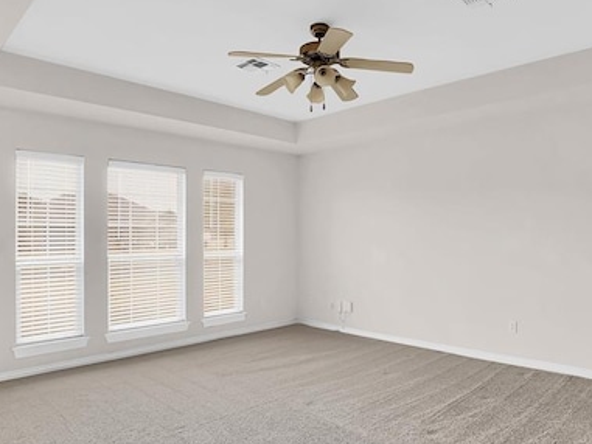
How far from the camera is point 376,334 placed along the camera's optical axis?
242 inches

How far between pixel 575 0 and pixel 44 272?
503cm

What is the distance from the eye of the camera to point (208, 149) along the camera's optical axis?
6.23 metres

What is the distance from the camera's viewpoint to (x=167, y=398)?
160 inches

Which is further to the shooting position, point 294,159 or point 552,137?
point 294,159

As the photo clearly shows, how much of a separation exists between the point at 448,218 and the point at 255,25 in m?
3.09

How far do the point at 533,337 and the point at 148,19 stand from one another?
14.4 feet

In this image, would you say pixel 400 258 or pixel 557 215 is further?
pixel 400 258

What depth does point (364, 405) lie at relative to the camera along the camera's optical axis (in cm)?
377

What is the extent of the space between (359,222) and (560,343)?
2.77 meters

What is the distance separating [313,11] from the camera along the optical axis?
3.24 meters

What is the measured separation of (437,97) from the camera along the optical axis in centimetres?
488

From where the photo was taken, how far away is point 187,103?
208 inches

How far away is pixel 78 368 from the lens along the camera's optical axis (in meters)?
5.02

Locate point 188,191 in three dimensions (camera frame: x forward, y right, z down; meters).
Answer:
(6.04, -1.27, -0.36)

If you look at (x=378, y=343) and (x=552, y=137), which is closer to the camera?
(x=552, y=137)

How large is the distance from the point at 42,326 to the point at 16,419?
143cm

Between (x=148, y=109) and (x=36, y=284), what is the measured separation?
2.00 metres

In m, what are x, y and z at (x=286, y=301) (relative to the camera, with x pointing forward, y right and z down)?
(7.12, -0.12, 1.15)

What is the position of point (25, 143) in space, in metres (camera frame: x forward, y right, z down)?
(4.87, -2.52, -0.74)

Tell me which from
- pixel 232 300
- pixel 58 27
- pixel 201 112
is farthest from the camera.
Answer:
pixel 232 300

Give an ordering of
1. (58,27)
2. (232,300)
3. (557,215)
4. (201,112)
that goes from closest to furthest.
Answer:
(58,27), (557,215), (201,112), (232,300)

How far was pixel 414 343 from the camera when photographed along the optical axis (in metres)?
5.72
